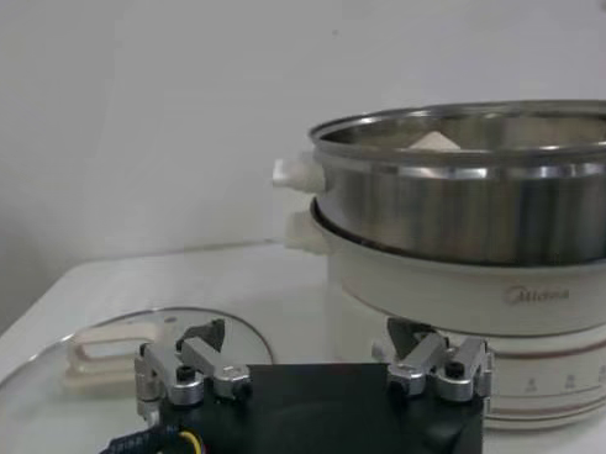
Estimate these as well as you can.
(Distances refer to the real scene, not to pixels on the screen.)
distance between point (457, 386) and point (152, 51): 59.8 centimetres
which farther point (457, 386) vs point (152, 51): point (152, 51)
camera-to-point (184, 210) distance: 67.1 centimetres
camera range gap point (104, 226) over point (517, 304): 40.0 centimetres
